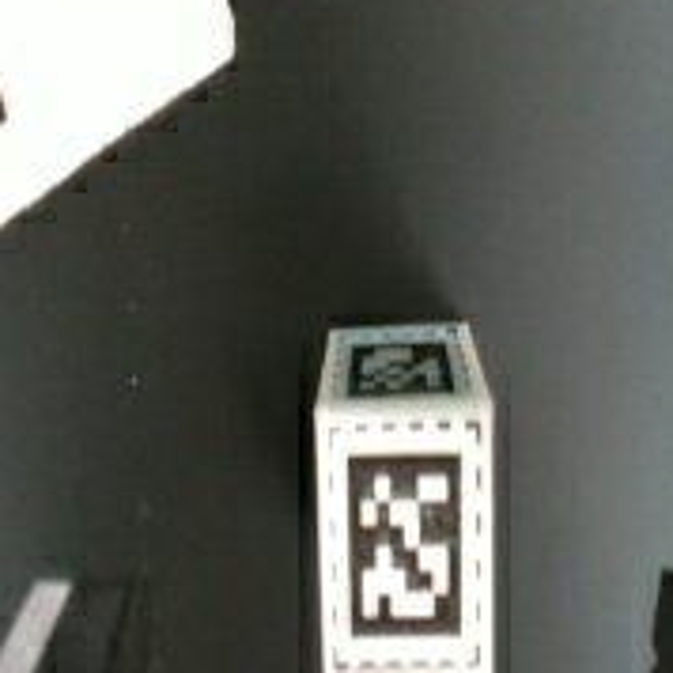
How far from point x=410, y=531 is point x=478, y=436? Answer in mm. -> ~15mm
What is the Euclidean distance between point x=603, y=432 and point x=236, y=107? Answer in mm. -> Estimated: 89mm.
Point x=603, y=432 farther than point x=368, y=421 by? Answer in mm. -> 27mm, approximately.
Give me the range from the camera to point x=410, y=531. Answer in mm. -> It's roughly 105mm from the lens.
